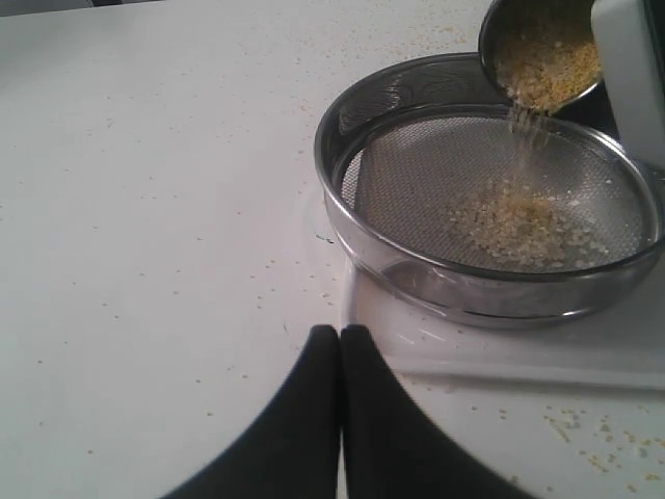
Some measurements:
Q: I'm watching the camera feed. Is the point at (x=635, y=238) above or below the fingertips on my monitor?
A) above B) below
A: A)
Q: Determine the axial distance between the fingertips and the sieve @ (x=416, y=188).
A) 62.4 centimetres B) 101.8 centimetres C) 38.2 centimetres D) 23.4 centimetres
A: D)
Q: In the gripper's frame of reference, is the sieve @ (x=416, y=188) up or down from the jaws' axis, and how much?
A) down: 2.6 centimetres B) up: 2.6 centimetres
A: A)
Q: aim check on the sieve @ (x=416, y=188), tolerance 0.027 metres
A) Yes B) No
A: B)
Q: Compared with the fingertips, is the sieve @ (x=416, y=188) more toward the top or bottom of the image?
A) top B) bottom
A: A)
